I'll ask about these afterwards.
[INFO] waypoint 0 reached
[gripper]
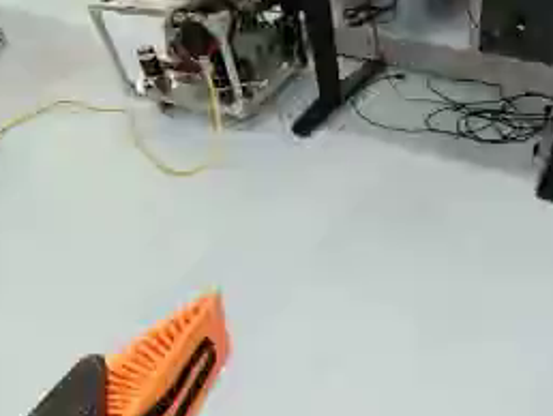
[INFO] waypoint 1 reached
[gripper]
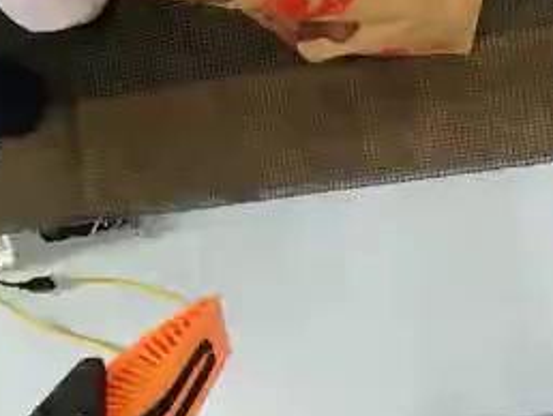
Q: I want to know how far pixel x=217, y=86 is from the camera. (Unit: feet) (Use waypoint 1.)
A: 1.7 feet
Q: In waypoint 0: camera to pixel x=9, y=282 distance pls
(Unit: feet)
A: 5.1 feet
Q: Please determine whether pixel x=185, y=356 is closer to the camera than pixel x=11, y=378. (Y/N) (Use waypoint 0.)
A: Y
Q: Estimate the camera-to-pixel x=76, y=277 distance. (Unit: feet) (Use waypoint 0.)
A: 5.0 feet
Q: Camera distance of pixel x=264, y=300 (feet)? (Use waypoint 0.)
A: 4.3 feet
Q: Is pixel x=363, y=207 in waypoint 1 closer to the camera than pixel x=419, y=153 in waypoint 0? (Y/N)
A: Y
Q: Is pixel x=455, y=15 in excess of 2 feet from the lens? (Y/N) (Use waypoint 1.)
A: N
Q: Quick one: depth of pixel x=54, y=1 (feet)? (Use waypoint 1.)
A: 1.6 feet
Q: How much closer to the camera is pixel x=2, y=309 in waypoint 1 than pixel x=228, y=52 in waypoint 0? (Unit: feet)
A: 0.9 feet
